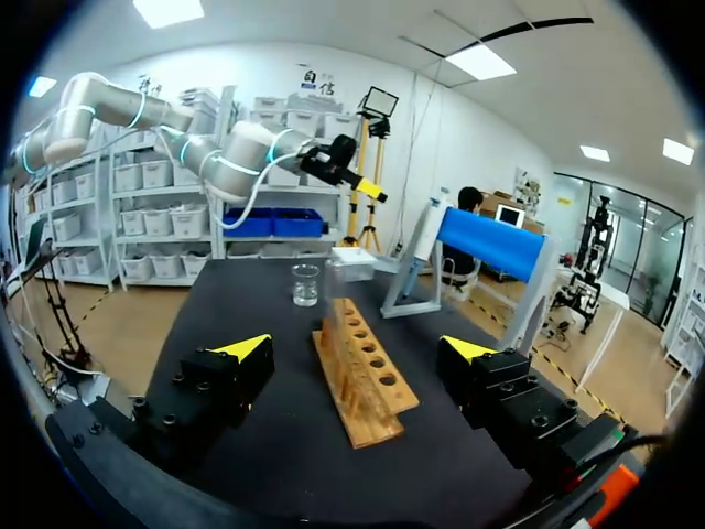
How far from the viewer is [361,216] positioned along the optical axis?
2582 millimetres

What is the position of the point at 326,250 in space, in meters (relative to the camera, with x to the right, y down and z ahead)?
(-0.312, -0.070, 2.367)

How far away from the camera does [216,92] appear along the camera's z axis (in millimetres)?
1601

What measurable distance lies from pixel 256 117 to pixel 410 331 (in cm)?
194.9

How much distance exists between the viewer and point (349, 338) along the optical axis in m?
0.313

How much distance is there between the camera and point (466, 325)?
504 millimetres

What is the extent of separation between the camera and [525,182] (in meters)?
3.515

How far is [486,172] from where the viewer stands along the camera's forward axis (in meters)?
3.090

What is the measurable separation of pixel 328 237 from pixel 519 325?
190.8 centimetres

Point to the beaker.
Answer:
[305,283]

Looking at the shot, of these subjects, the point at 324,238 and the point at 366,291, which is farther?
the point at 324,238

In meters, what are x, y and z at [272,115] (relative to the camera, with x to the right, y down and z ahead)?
(-0.704, -1.185, 1.583)

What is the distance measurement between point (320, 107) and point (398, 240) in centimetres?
184.2

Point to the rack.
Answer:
(358, 369)

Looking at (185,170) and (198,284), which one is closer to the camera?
(198,284)

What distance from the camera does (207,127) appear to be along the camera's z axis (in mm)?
1494

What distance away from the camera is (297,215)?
2157mm

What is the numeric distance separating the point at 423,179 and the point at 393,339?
2.690 metres

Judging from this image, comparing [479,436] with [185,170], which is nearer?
[479,436]
